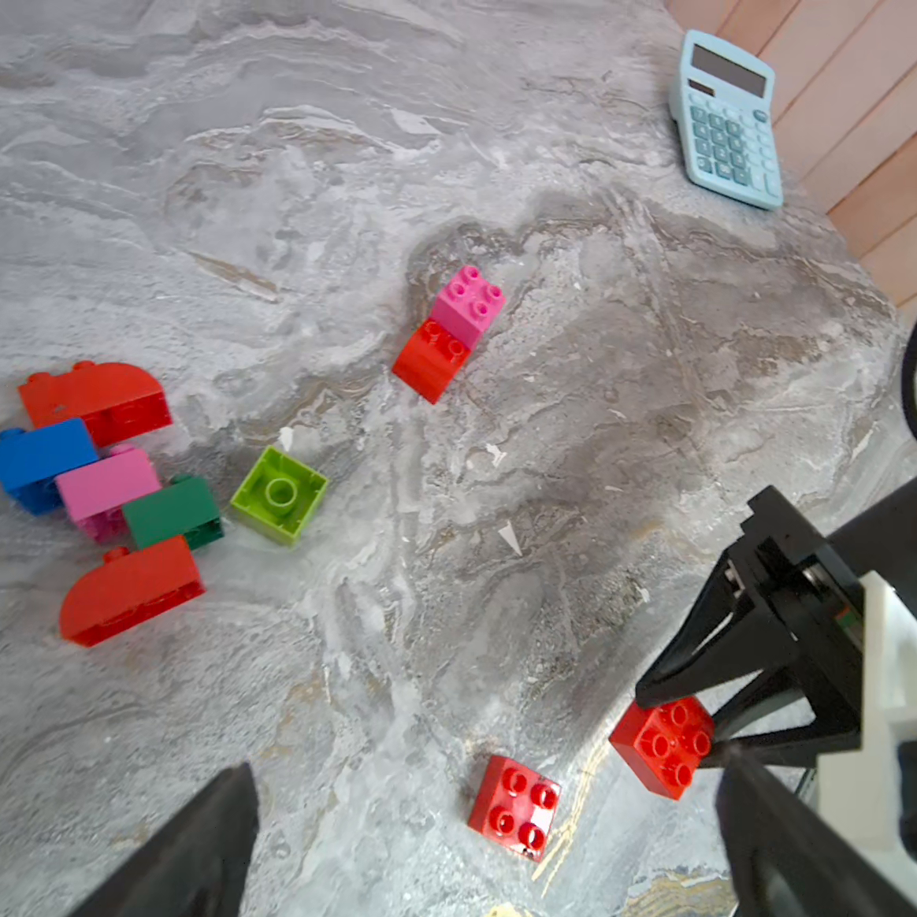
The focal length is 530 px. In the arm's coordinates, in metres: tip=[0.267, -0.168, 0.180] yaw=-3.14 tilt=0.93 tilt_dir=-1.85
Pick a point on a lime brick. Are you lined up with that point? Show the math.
Lime brick: pixel (277, 494)
Where the gripper would land if it went straight down: (359, 752)
Offset right in the picture ~ -0.050 m
Offset up in the picture ~ 0.104 m
Picture right, in the arm's axes = (cos(yaw), sin(yaw)) = (cos(-3.14), sin(-3.14)) = (-1.000, -0.002)
Picture up, in the arm's axes = (-sin(yaw), cos(yaw)) = (0.002, -1.000)
Move = offset right * picture right + offset up * picture up = -0.050 * (-1.000, -0.002) + 0.104 * (0.002, -1.000) = (0.050, -0.104) m
Target = tip + move = (0.267, -0.168) + (0.050, -0.104) = (0.317, -0.272) m
Distance to move = sqrt(0.050**2 + (-0.104)**2) = 0.115 m
Lined up (within 0.02 m)? 0.115 >= 0.02, so no
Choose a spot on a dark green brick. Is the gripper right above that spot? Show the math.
Dark green brick: pixel (171, 510)
Where the gripper would land if it went straight down: (359, 752)
Offset right in the picture ~ -0.088 m
Offset up in the picture ~ 0.085 m
Picture right, in the arm's axes = (cos(yaw), sin(yaw)) = (cos(-3.14), sin(-3.14)) = (-1.000, -0.002)
Picture up, in the arm's axes = (-sin(yaw), cos(yaw)) = (0.002, -1.000)
Move = offset right * picture right + offset up * picture up = -0.088 * (-1.000, -0.002) + 0.085 * (0.002, -1.000) = (0.088, -0.085) m
Target = tip + move = (0.267, -0.168) + (0.088, -0.085) = (0.355, -0.253) m
Distance to move = sqrt(0.088**2 + (-0.085)**2) = 0.122 m
Lined up (within 0.02 m)? 0.122 >= 0.02, so no
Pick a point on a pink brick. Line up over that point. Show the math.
Pink brick: pixel (106, 488)
Where the gripper would land if it went straight down: (359, 752)
Offset right in the picture ~ -0.112 m
Offset up in the picture ~ 0.091 m
Picture right, in the arm's axes = (cos(yaw), sin(yaw)) = (cos(-3.14), sin(-3.14)) = (-1.000, -0.002)
Picture up, in the arm's axes = (-sin(yaw), cos(yaw)) = (0.002, -1.000)
Move = offset right * picture right + offset up * picture up = -0.112 * (-1.000, -0.002) + 0.091 * (0.002, -1.000) = (0.112, -0.091) m
Target = tip + move = (0.267, -0.168) + (0.112, -0.091) = (0.379, -0.259) m
Distance to move = sqrt(0.112**2 + (-0.091)**2) = 0.144 m
Lined up to begin with (within 0.02 m)? 0.144 >= 0.02, so no
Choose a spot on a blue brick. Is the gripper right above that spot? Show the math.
Blue brick: pixel (37, 462)
Where the gripper would land if it went straight down: (359, 752)
Offset right in the picture ~ -0.136 m
Offset up in the picture ~ 0.097 m
Picture right, in the arm's axes = (cos(yaw), sin(yaw)) = (cos(-3.14), sin(-3.14)) = (-1.000, -0.002)
Picture up, in the arm's axes = (-sin(yaw), cos(yaw)) = (0.002, -1.000)
Move = offset right * picture right + offset up * picture up = -0.136 * (-1.000, -0.002) + 0.097 * (0.002, -1.000) = (0.136, -0.097) m
Target = tip + move = (0.267, -0.168) + (0.136, -0.097) = (0.403, -0.265) m
Distance to move = sqrt(0.136**2 + (-0.097)**2) = 0.167 m
Lined up (within 0.02 m)? 0.167 >= 0.02, so no
